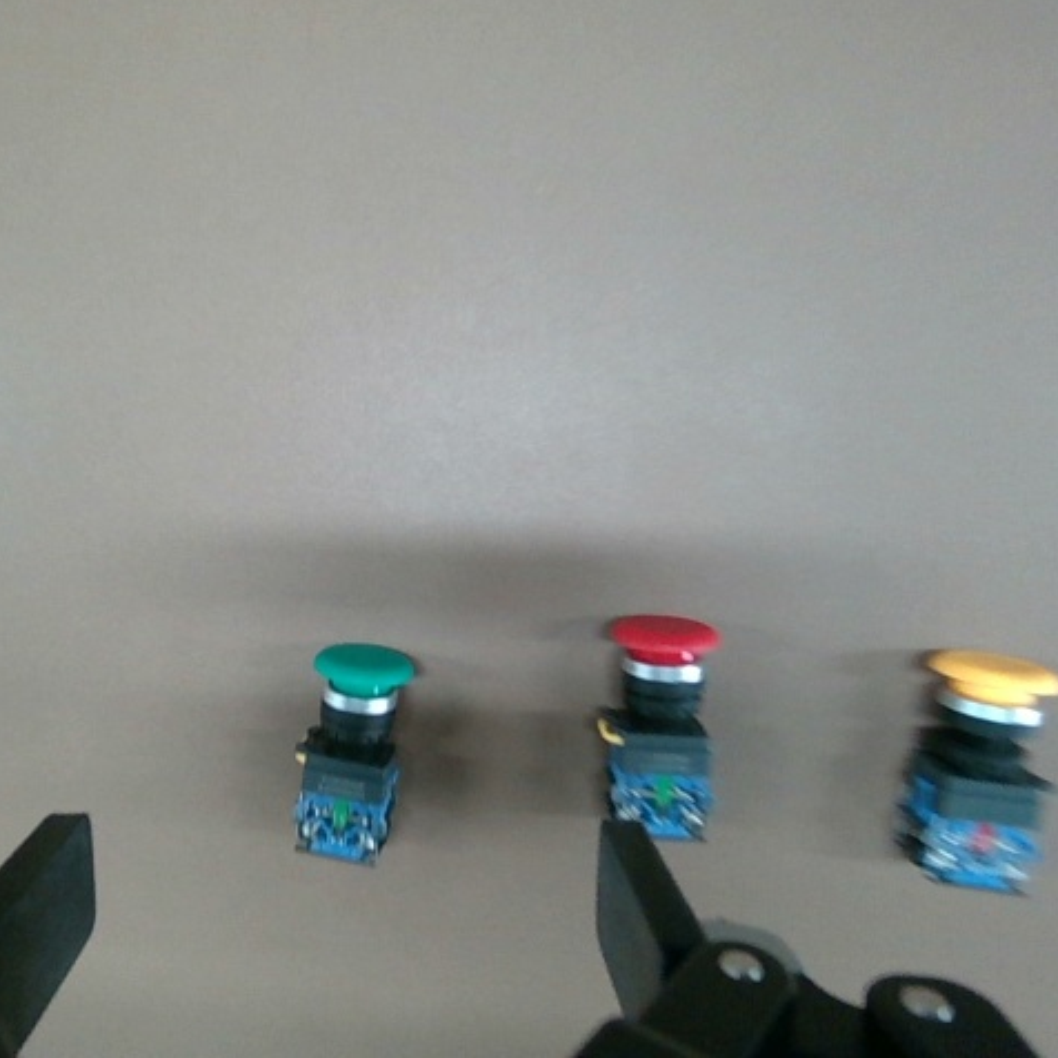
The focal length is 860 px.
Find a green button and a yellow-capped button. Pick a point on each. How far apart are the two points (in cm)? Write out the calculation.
Green button: pixel (356, 750), depth ≈ 33.0 cm
Yellow-capped button: pixel (981, 767), depth ≈ 30.1 cm
Offset in the image plane ≈ 22.2 cm
Depth offset = 33.0 − 30.1 = 2.9 cm
Total distance = √(offset in the image plane² + depth offset²) = √(22.2² + 2.9²) = 22.4 cm
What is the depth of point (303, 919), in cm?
36.2
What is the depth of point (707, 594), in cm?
33.3
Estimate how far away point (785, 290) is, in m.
0.322
